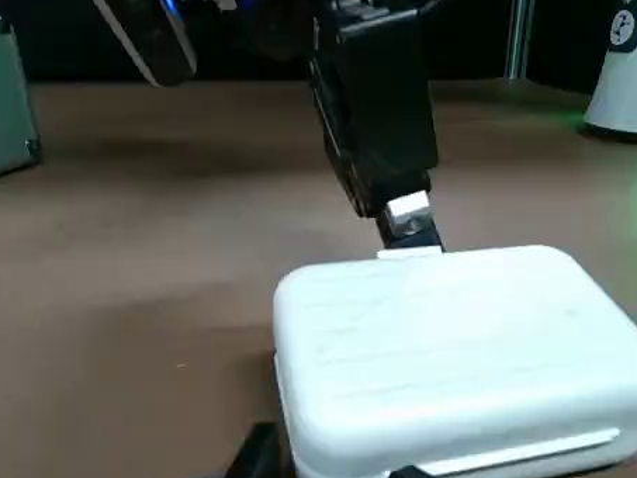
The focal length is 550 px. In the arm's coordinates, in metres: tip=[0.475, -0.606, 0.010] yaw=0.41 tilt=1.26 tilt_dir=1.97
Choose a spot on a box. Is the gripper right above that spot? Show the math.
Box: pixel (467, 369)
Spot straight below the gripper: (342, 453)
Error right in the image ≈ 0.034 m
Error up in the image ≈ 0.000 m
Image right, in the arm's axes = (cos(yaw), sin(yaw)) = (cos(0.41), sin(0.41)) = (0.917, 0.399)
Image up, in the arm's axes = (-sin(yaw), cos(yaw)) = (-0.399, 0.917)
Move = error right · image right + error up · image up = 0.034 · (0.917, 0.399) + 0.000 · (-0.399, 0.917) = (0.031, 0.014) m
Goal = tip + move = (0.475, -0.606) + (0.031, 0.014) = (0.506, -0.592) m
Distance to move = √(0.031² + 0.014²) = 0.034 m
Lined up (within 0.02 m)? 0.034 ≥ 0.02, so no
